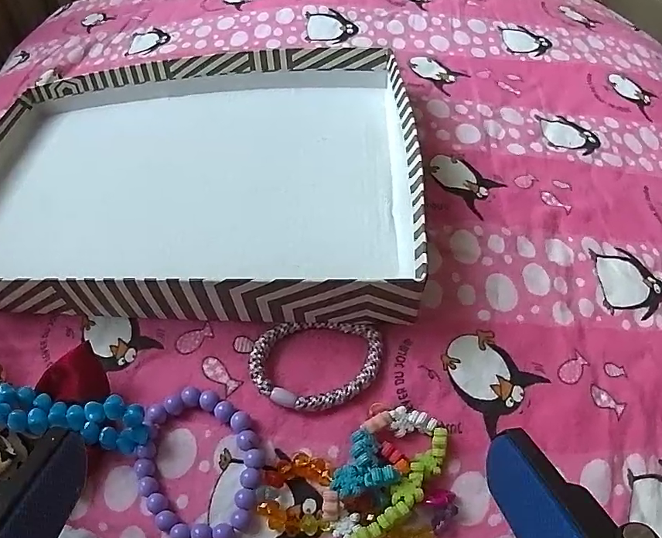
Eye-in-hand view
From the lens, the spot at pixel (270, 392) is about 0.20 m away.
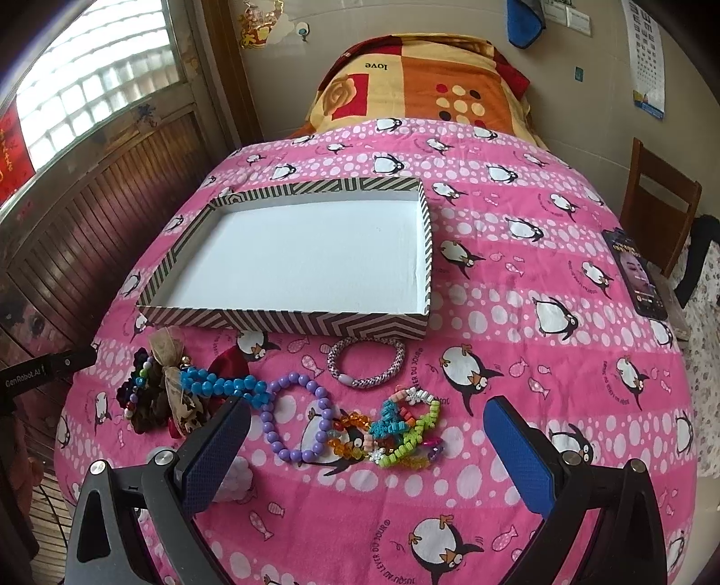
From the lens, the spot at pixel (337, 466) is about 0.18 m away.
